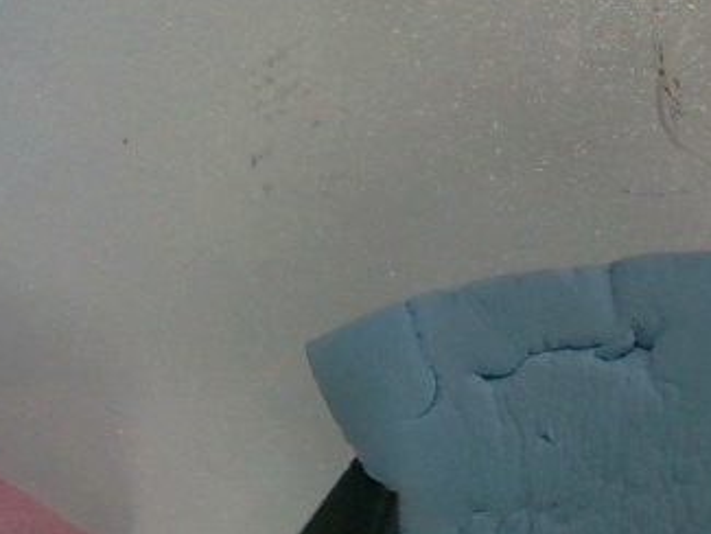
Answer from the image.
1. Is the surface at (683, 360) nearer to the camera than the surface at (574, 55), or the other way round?
the surface at (683, 360)
2. What's the distance from my viewpoint to the surface at (390, 281)?
16.4 centimetres
3. Please verify whether the lens is less than 6 centimetres from the surface at (585, 305). Return a boolean.
false
4. depth of the surface at (42, 68)
19.0 centimetres
5. Tell me the distance from the viewpoint to the surface at (193, 346).
17.4 centimetres
